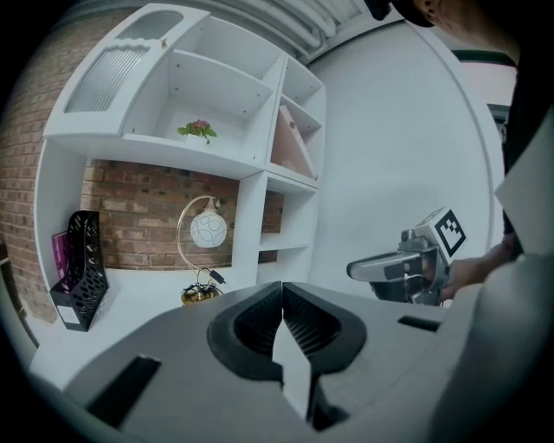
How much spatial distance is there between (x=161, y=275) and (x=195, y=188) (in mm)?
410

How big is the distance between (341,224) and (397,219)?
0.268 m

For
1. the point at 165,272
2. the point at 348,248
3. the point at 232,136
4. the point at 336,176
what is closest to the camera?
the point at 165,272

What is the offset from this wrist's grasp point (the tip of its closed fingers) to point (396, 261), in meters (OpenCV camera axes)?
(0.145, 0.001, 0.022)

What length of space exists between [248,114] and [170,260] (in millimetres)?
774

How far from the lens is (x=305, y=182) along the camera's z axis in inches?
20.00

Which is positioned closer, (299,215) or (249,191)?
(249,191)

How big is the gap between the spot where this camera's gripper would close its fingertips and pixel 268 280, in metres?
0.595

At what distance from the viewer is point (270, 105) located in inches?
15.13

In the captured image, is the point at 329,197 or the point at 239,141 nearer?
the point at 239,141

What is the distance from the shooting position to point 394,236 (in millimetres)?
443

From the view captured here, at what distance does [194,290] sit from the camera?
16.23 inches

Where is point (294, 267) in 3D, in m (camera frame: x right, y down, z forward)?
(0.082, 0.240, 0.634)

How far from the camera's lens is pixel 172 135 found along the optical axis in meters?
0.380

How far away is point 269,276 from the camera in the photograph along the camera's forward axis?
67.0cm

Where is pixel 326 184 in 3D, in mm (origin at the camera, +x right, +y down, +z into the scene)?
(280, -208, 718)

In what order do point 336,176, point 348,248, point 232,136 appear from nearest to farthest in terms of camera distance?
point 232,136 → point 348,248 → point 336,176

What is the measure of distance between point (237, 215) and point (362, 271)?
0.497 m

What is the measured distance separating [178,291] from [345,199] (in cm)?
86.8

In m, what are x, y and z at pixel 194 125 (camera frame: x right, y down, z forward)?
(-0.271, -0.306, 0.323)

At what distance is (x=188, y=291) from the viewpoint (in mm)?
402

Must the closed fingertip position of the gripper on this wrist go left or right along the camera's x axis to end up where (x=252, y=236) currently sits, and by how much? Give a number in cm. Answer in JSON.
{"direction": "left", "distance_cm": 9.5}

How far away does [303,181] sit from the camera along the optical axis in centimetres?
50.1

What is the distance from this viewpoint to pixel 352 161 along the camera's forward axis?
59.7cm

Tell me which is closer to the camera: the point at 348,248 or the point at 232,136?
the point at 232,136

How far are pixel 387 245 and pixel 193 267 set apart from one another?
875mm

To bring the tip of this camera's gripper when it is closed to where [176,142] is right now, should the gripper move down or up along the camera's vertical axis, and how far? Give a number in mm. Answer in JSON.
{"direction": "up", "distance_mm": 242}
